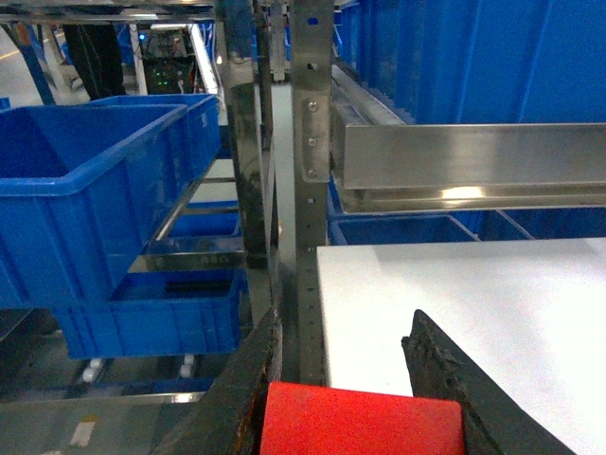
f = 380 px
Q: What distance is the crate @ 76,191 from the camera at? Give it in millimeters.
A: Approximately 385 millimetres
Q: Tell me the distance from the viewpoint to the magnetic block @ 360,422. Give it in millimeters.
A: Approximately 66 millimetres
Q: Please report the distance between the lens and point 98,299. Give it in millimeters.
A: Approximately 465 millimetres
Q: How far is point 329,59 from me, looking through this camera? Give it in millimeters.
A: Approximately 475 millimetres
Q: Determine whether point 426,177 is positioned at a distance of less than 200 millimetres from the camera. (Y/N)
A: N
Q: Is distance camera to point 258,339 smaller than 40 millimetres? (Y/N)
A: N
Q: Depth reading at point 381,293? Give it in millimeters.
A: Approximately 456 millimetres
